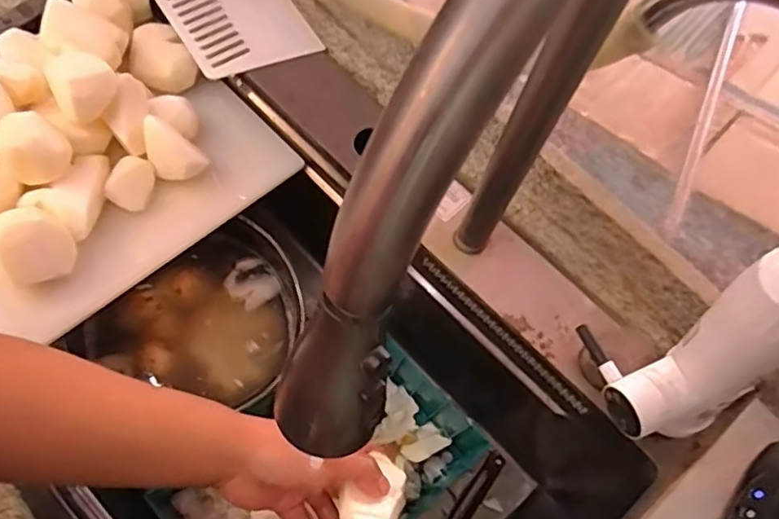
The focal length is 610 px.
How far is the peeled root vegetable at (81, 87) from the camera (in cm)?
55.4
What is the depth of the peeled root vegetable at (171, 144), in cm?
59.0
